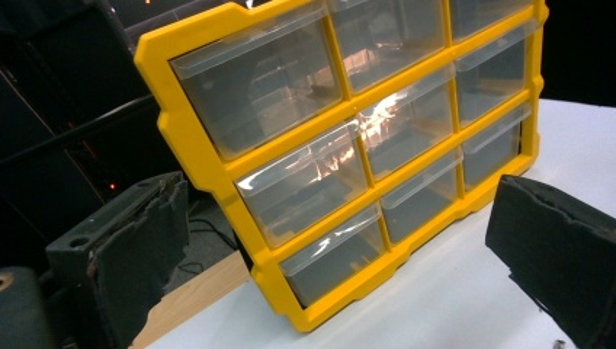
Work out how far the point at (159, 96) is from the camera's viewpoint. I need it in millimetres.
~193 millimetres.
Can you measure the point at (377, 245) to the point at (156, 35)? I need it in millimetres.
~286 millimetres.
Could you work out the distance between the point at (159, 96) and the point at (414, 198)? I need it in millimetres.
~278 millimetres.
In this image, is the point at (377, 245) over 200 millimetres away from the camera? (Y/N)
Y.
Looking at this photo, what's the depth of the point at (254, 325)? I need it in millimetres.
~370 millimetres.
What is the direct line distance between the point at (465, 329) and the point at (254, 325)? I need it in millimetres.
~226 millimetres.
